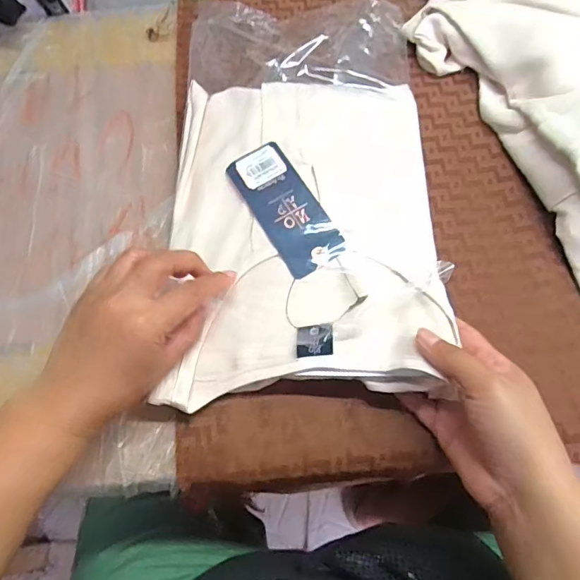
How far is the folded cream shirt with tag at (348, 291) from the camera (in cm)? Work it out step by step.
Edge pixels: (194, 81), (194, 412)
True size ≈ 26.0 cm
Size in pixels = 412 - 81 = 331 px
Focal length ≈ 480 px
Distance from the camera = focal length × true size / size in pixels = 480 × 26.0 / 331 = 37.7 cm
